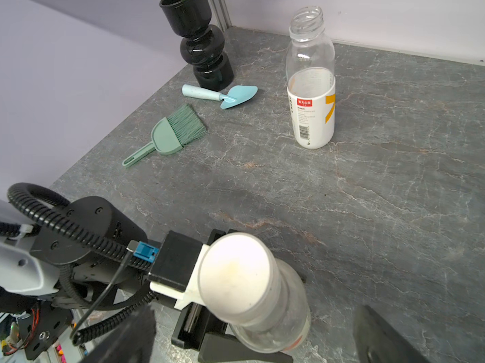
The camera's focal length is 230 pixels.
offset from gripper axis to the cap @ 235,274 - 0.4 inches left, then 0.0 inches up
the cap @ 235,274 ahead of fingertips along the approach axis - 0.9 inches
